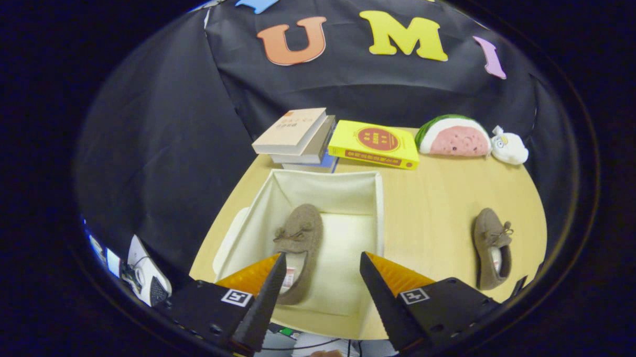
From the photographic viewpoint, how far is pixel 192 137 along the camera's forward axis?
67.0cm

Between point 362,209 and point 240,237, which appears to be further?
point 362,209

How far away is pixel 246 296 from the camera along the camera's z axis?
64 millimetres

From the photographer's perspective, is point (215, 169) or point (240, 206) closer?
point (240, 206)

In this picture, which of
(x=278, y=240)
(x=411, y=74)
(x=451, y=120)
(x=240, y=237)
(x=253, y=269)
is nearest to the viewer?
(x=253, y=269)

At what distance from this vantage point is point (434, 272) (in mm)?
218

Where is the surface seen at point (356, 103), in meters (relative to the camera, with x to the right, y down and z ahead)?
(0.176, -0.404, 0.702)

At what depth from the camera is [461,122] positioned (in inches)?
14.66

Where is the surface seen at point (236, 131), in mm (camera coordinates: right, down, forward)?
(-484, -321, 882)

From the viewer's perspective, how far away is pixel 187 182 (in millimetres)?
688

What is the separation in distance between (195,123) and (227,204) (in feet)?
1.921

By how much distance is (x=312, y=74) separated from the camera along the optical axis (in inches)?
25.02

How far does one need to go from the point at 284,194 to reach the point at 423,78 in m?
0.777

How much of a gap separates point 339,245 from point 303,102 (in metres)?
0.746

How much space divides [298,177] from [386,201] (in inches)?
9.20

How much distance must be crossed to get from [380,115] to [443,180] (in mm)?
479

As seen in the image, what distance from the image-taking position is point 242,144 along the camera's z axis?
945mm

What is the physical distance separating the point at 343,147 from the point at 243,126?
74.2 centimetres

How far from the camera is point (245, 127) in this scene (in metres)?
0.930

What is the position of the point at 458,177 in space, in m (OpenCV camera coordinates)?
(0.430, -0.006, 0.385)

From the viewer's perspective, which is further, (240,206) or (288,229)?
(240,206)

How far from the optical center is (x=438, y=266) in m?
0.225

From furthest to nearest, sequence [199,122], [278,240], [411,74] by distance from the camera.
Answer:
1. [199,122]
2. [411,74]
3. [278,240]
